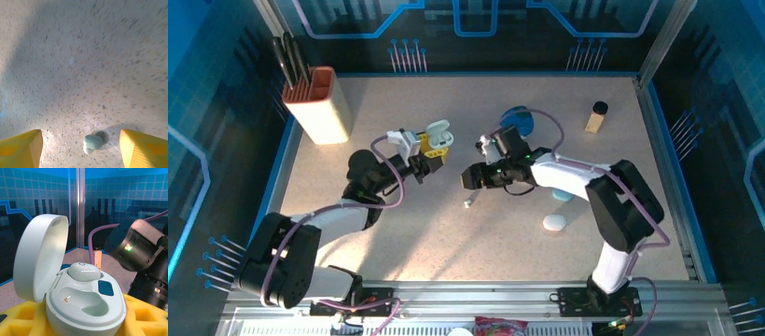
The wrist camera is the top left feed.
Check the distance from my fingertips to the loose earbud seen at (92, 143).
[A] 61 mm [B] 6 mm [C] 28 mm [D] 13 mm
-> [A]
